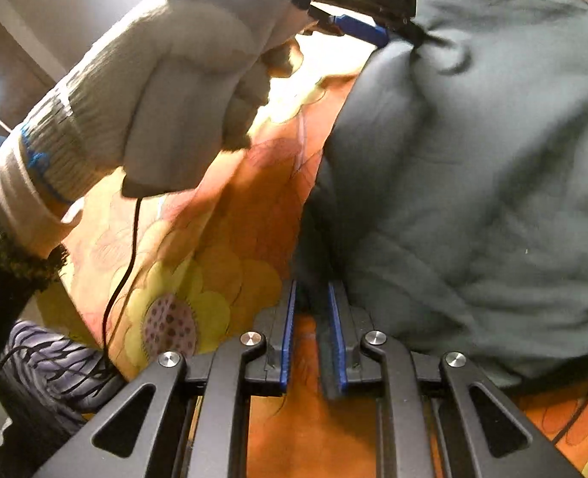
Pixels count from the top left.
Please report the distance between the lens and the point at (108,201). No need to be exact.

26 centimeters

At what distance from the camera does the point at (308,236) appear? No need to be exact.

15 centimeters

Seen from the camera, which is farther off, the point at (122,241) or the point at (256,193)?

The point at (122,241)

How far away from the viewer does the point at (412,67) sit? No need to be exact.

15 centimeters

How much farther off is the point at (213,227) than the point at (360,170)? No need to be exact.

5 centimeters

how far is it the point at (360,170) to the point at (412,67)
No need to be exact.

10 centimeters

